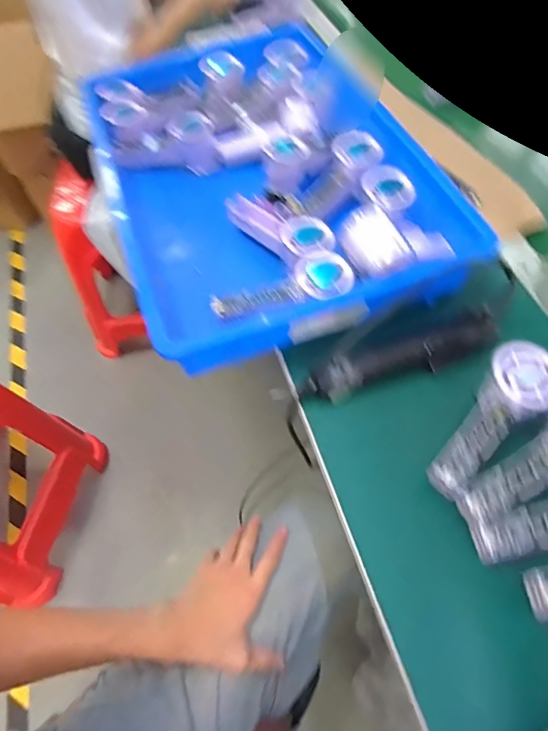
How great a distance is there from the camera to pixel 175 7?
0.796 metres

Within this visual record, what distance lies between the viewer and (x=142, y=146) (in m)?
0.624

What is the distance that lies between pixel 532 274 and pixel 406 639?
1.375 ft

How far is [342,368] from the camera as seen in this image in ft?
1.388

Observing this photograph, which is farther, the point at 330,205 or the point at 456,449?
the point at 330,205

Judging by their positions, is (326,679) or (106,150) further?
(326,679)

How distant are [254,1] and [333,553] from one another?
99.7cm

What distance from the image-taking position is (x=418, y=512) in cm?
42.2

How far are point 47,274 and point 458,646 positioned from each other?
5.693 ft

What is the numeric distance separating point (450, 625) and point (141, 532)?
0.951 meters

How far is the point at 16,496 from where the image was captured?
118.3cm

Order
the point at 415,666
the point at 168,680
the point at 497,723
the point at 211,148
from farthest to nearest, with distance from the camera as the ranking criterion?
the point at 211,148
the point at 168,680
the point at 415,666
the point at 497,723

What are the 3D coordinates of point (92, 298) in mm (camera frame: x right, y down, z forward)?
(-517, -192, 1244)

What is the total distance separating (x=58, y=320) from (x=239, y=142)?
130.9 cm

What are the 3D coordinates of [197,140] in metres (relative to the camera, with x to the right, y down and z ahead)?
(-0.107, -0.315, 0.611)

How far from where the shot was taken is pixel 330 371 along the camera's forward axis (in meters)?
0.423

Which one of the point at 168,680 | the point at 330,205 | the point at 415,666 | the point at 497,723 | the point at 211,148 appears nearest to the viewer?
the point at 497,723

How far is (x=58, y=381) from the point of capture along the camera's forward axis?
173.8 centimetres

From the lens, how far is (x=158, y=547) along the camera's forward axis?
3.694ft

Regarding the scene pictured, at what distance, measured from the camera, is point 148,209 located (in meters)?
0.582

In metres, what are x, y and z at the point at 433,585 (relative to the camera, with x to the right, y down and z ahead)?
(0.141, 0.195, 0.386)

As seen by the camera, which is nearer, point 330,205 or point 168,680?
point 168,680

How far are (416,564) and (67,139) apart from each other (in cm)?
109.1
